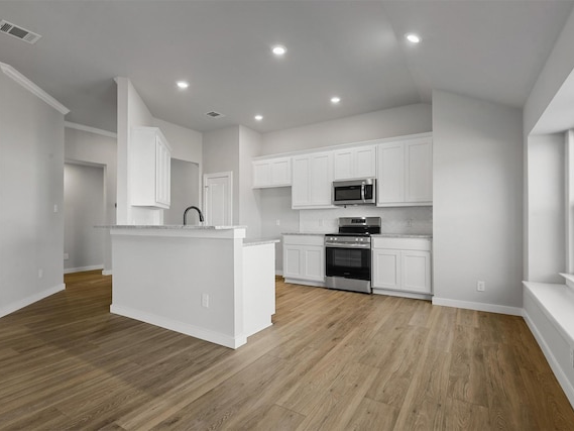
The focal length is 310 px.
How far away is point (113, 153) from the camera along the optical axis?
6.56m

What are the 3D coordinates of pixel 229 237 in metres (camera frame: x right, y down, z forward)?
(-0.49, 0.19, 2.63)

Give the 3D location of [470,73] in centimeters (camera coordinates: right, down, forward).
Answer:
(187, -144, 305)

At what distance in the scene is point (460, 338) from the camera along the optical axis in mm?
2767

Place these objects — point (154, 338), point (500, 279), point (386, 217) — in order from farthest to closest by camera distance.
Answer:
point (386, 217) > point (500, 279) > point (154, 338)

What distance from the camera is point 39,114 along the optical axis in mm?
4375

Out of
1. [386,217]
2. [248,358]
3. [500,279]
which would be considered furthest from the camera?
[386,217]

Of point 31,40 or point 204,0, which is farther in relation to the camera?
point 31,40

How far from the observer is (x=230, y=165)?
19.7ft

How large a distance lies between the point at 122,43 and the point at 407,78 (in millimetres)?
3309

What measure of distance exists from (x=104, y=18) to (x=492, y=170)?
14.2 feet

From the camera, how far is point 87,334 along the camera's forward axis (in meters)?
3.00

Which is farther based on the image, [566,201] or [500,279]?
[500,279]

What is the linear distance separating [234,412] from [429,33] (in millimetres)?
3219

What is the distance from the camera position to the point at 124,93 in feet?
13.2

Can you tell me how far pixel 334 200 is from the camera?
510cm

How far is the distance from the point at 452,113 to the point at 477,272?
1.98 meters

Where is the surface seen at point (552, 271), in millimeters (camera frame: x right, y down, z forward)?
(2608, 546, 2928)

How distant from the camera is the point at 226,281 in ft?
8.78

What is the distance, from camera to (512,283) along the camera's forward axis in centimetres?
345

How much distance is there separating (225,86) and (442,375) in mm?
4100

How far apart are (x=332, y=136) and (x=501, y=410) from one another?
4.68 metres
